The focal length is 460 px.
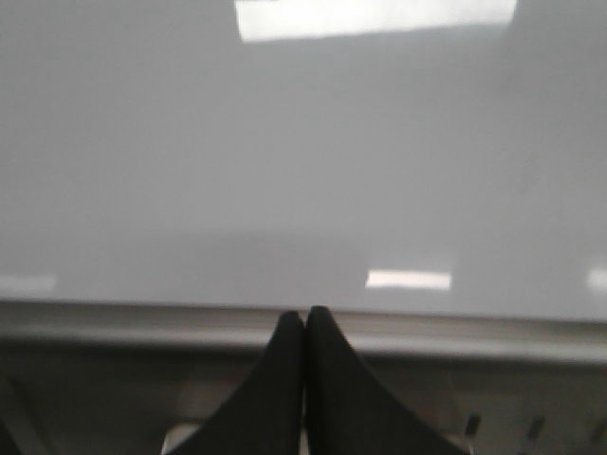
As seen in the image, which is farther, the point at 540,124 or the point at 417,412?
the point at 417,412

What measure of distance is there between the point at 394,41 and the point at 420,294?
119 mm

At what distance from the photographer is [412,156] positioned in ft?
0.70

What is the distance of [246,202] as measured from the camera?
21.7cm

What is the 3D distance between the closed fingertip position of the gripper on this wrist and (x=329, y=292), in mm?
95

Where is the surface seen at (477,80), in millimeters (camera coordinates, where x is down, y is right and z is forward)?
(-64, 79, 216)

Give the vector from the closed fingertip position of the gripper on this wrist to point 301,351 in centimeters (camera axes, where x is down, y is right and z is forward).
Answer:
(-0.5, -0.2, -2.6)

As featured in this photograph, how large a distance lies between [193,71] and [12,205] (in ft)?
0.35

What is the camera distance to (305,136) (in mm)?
218

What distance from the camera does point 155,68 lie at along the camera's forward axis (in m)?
0.23

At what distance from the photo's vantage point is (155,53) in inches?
8.91

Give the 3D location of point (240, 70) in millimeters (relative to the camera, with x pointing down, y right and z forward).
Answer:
(-70, -32, 223)

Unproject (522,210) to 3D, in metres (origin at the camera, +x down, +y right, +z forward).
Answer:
(-0.003, 0.096, 0.209)

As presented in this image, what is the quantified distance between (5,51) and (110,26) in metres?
0.05

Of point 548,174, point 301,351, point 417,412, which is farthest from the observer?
point 417,412

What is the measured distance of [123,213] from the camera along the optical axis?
0.22 m

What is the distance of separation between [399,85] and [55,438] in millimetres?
319

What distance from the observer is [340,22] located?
223mm

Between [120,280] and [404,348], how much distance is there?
133 mm

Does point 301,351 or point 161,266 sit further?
point 161,266

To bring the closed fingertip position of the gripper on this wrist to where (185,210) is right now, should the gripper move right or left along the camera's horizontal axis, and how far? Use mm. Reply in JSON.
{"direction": "left", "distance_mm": 58}

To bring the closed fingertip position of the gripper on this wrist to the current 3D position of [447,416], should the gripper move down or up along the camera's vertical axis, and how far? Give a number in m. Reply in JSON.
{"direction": "down", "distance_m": 0.095}

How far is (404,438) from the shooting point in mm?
64

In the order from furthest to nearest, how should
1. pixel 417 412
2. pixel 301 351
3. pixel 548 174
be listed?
pixel 417 412, pixel 548 174, pixel 301 351

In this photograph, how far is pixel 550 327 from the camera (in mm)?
203

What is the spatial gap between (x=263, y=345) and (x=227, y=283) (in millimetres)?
32

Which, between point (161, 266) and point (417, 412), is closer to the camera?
point (161, 266)
